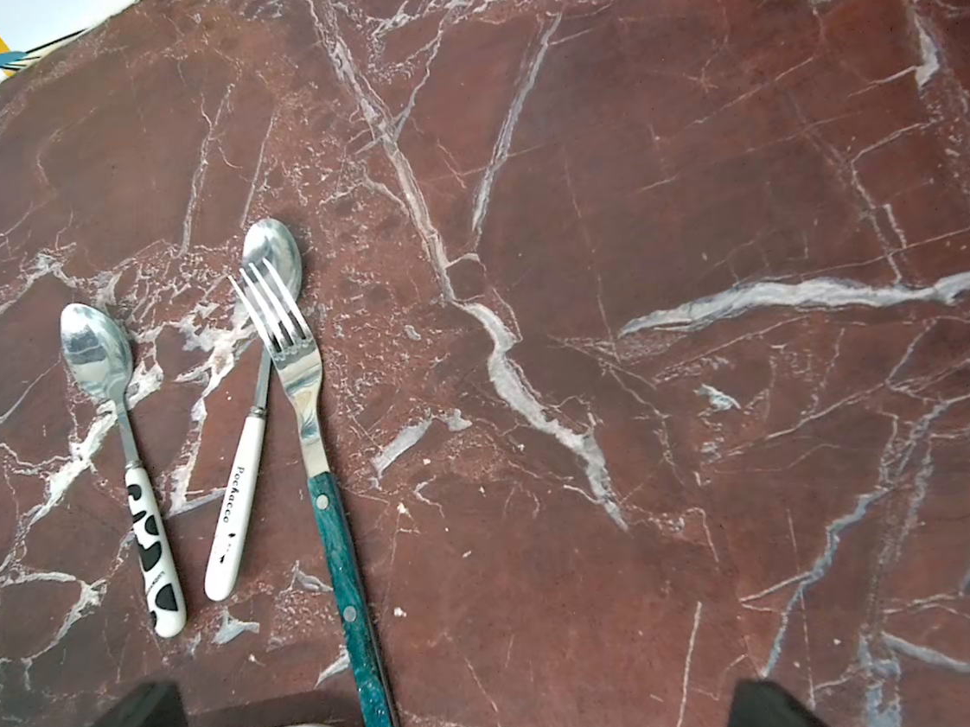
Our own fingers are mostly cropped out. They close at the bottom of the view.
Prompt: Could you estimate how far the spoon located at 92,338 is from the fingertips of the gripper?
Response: From the end effector fingertips to the spoon located at 92,338 it is 12 inches.

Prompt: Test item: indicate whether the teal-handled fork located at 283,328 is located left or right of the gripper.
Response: For alignment with the teal-handled fork, the direction of travel is left.

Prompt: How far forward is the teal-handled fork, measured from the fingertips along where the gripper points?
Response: Measured along the approach axis, the fingertips are short of the teal-handled fork by 8 inches.

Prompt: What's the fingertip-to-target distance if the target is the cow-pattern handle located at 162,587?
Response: The Euclidean distance from the gripper fingertips to the cow-pattern handle located at 162,587 is 9 inches.

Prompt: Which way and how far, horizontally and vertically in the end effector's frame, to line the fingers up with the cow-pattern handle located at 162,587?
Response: Aligning the claw with the cow-pattern handle located at 162,587 in the tool frame takes 5 inches to the left and 5 inches down.

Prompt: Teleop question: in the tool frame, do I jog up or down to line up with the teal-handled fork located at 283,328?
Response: For pointing at the teal-handled fork located at 283,328, the required vertical shift in gripper coordinates is down.

